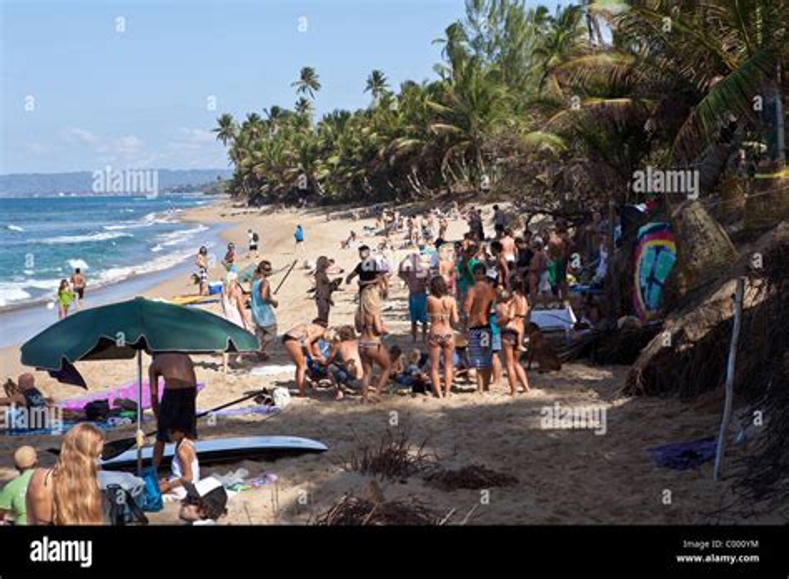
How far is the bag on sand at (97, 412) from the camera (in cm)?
1032.8
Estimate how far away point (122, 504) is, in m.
6.059
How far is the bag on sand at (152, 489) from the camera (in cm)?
691.0
